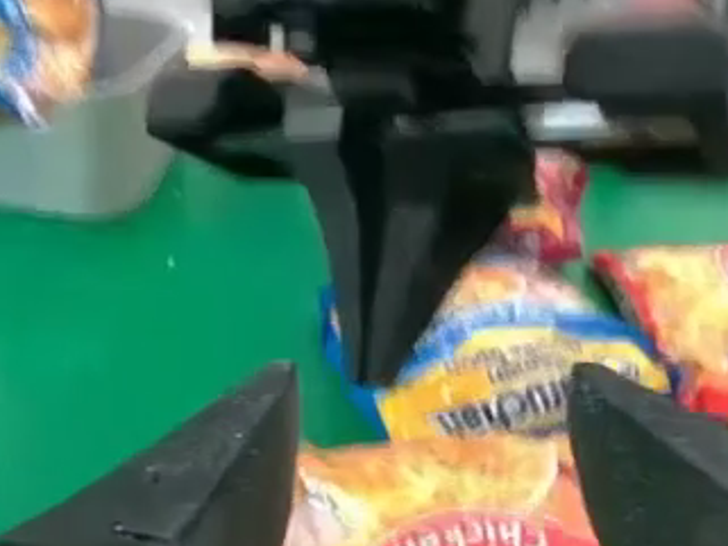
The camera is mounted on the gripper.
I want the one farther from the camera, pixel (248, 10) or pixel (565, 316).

pixel (565, 316)

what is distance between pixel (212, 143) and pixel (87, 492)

20.8 centimetres

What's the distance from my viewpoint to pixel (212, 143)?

26.3 centimetres

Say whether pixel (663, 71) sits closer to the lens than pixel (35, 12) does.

yes

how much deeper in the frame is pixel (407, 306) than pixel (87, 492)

14.5 centimetres

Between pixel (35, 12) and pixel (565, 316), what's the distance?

35.0 centimetres

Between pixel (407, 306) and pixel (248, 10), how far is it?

9.1 centimetres

